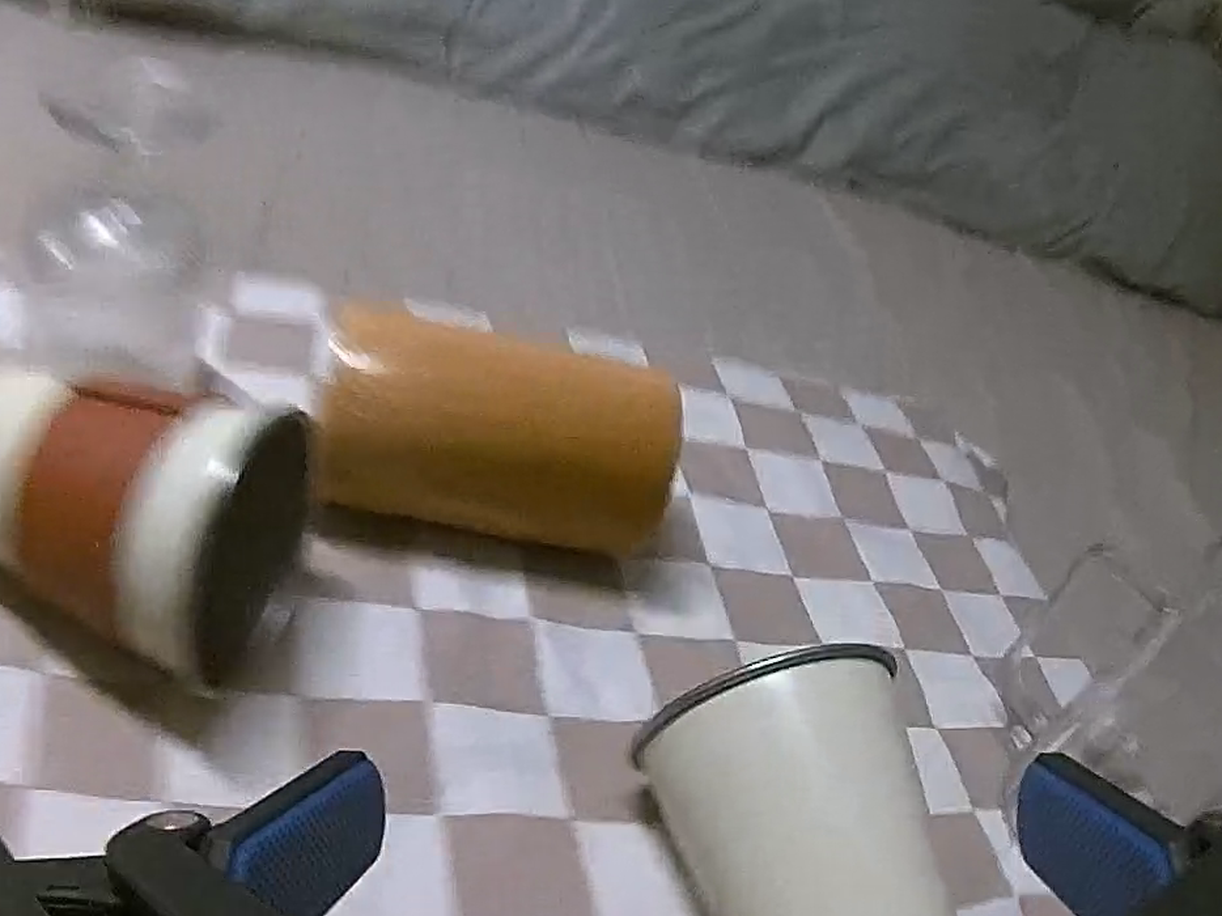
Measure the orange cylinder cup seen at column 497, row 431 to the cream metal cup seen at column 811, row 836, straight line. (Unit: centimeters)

Approximately 15.9 centimeters.

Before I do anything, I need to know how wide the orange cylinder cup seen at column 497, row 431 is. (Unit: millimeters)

Approximately 69 millimeters.

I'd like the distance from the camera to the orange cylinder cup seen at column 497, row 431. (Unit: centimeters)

Approximately 30.8 centimeters.

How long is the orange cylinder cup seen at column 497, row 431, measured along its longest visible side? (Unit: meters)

Approximately 0.123 meters.

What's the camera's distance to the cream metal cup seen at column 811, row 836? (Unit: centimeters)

Approximately 24.3 centimeters.

